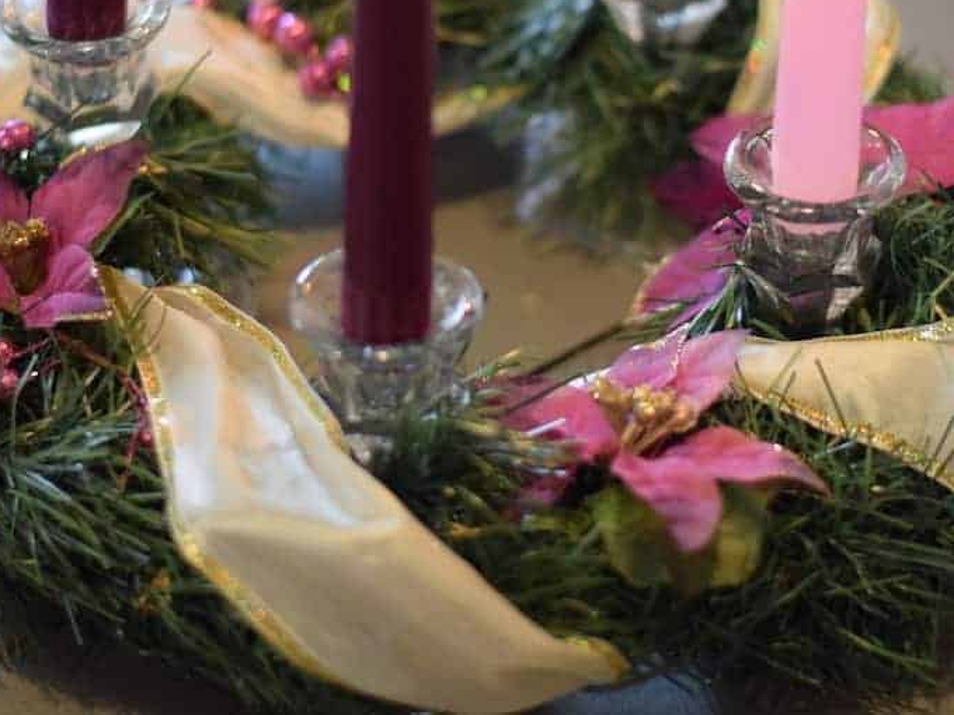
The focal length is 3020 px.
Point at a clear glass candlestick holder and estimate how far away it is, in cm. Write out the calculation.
Position in the image: (386, 368)
Opposite edges: (317, 355), (466, 346)
Size in the image = sqrt((466 - 317)^2 + (355 - 346)^2) = 149 px
Real size: about 3.7 cm
Depth = focal length * real size / size in the image = 3020 * 3.7 / 149 = 75.0 cm
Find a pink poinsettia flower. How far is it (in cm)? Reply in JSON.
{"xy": [912, 126], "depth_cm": 85.7}
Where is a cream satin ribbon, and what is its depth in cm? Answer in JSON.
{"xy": [928, 396], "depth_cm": 78.0}
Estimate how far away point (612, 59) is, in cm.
96.8
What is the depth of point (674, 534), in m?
0.727
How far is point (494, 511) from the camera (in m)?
0.751
